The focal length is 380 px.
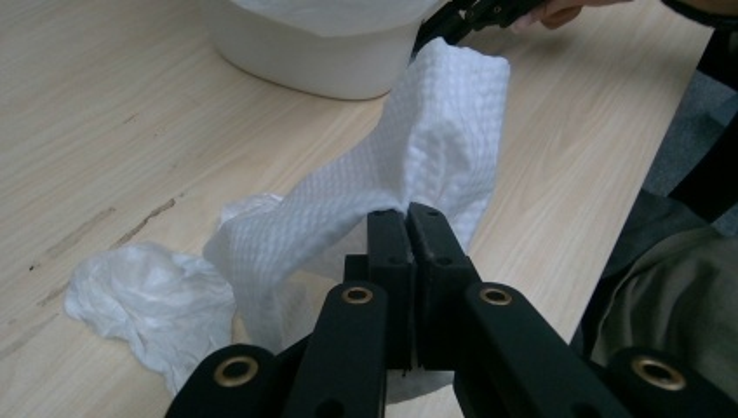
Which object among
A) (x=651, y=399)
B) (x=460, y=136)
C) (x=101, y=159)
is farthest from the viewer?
(x=101, y=159)

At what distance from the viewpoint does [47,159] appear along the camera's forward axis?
0.26 metres

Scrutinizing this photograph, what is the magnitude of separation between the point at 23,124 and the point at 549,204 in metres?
0.40

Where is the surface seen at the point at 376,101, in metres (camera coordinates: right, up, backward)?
(0.007, 0.092, -0.323)

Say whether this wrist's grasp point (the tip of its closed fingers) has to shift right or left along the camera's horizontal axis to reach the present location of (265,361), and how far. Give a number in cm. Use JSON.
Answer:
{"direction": "left", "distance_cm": 2.6}

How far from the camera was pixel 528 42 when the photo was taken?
1.266 feet

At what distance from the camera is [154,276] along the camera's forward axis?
0.23 m

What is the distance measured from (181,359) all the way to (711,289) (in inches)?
15.68

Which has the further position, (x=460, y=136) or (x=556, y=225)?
(x=556, y=225)

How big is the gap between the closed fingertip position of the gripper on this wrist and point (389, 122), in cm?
5.5

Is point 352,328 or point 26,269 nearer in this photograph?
point 352,328

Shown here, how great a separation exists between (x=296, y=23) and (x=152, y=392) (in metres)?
0.22

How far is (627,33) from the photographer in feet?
1.35

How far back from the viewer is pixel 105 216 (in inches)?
9.71

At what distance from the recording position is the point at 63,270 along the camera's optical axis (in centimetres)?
22.8

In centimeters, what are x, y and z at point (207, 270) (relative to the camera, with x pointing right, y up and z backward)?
(-9.8, -3.7, -22.8)

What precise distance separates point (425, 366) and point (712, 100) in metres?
1.88

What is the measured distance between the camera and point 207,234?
0.818ft

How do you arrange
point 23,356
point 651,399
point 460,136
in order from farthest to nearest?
point 23,356, point 460,136, point 651,399

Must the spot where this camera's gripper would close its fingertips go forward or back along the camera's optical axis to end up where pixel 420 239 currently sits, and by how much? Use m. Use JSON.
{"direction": "back", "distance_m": 0.023}

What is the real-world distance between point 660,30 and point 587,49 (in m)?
0.11

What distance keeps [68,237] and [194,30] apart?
0.21m

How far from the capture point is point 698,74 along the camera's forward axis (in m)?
1.44

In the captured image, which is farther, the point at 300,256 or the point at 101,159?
the point at 101,159

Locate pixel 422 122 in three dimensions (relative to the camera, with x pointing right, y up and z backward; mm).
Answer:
(17, 28, -123)

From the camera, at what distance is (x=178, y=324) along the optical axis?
215 mm

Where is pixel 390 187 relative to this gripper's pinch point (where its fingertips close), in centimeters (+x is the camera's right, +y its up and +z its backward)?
(-0.2, 1.5, -1.8)
